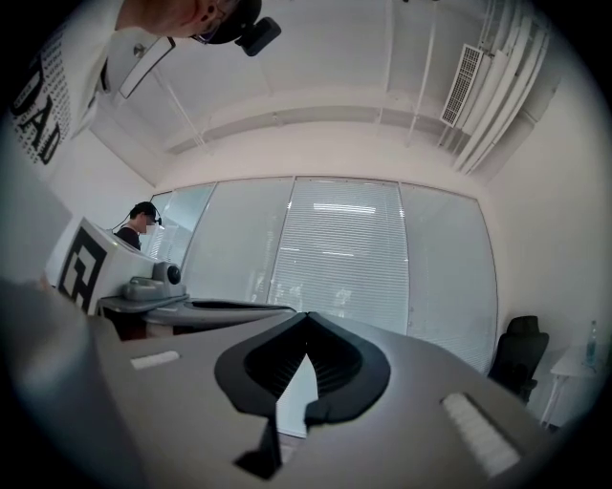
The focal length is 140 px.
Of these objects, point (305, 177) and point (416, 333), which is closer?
point (416, 333)

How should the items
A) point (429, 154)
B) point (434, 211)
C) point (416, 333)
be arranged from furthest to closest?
point (429, 154) → point (434, 211) → point (416, 333)

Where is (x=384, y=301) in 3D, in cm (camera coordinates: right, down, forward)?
(61.3, 46.7, 100.5)

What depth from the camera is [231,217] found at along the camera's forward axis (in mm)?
1528

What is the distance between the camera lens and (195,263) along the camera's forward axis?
1.39 m

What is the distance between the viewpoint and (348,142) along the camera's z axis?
5.636 feet

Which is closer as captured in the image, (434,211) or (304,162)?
(434,211)

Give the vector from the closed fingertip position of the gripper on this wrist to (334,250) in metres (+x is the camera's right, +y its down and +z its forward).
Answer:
(0.243, 0.022, 1.112)

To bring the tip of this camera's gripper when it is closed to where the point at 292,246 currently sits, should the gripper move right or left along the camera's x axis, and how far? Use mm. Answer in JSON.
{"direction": "left", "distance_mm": 124}

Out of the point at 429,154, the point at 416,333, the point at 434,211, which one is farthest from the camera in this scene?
the point at 429,154

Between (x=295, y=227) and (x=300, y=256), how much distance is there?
28.7 cm

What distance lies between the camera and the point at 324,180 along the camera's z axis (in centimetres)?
151.6

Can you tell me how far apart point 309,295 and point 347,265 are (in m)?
0.40

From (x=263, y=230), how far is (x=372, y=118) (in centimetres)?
240.9

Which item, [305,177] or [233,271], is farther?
[305,177]

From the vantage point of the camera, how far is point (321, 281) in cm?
113.8

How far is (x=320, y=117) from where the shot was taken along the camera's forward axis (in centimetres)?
196.2

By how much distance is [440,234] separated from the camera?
1108mm

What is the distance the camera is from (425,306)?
0.93 m

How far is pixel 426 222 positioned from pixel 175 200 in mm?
3573

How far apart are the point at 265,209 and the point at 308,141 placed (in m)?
1.24

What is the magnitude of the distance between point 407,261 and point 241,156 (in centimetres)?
258.9

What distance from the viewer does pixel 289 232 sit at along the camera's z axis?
1.34m

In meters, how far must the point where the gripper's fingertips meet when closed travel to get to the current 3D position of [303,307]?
1.08

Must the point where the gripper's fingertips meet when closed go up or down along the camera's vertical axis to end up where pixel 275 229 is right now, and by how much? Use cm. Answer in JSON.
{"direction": "up", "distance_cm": 17.2}

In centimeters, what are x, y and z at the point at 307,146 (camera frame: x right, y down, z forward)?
(1.0, -132.9, 179.4)

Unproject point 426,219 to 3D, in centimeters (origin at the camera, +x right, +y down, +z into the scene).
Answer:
(119.5, -22.7, 118.3)
